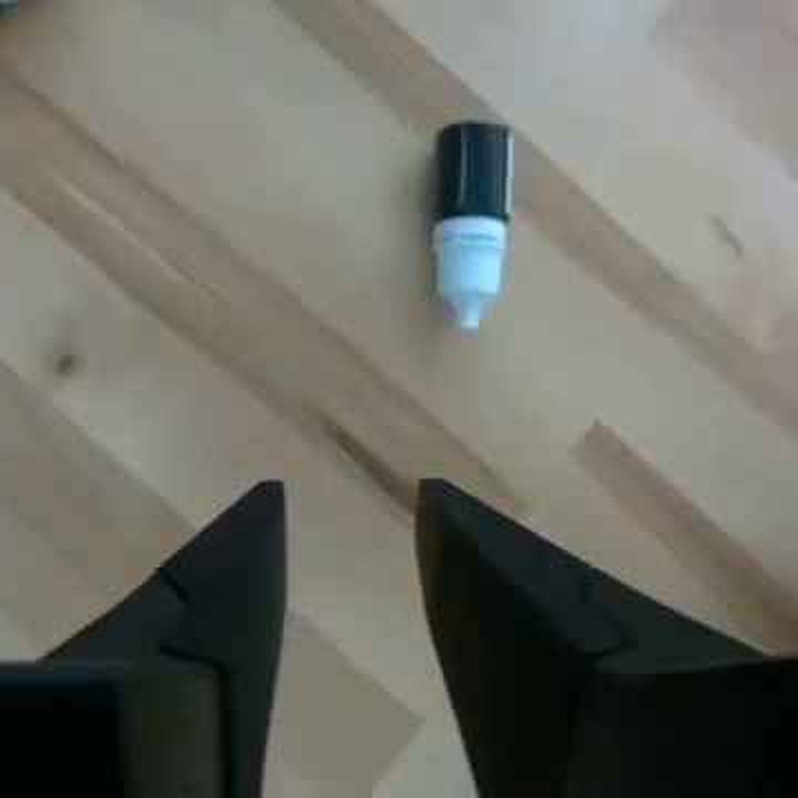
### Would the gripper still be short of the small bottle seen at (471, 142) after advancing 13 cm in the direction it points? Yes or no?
No

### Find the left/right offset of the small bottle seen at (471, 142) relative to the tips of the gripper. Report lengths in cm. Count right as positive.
3.0

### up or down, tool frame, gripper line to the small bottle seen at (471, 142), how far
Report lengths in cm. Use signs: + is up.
5.2

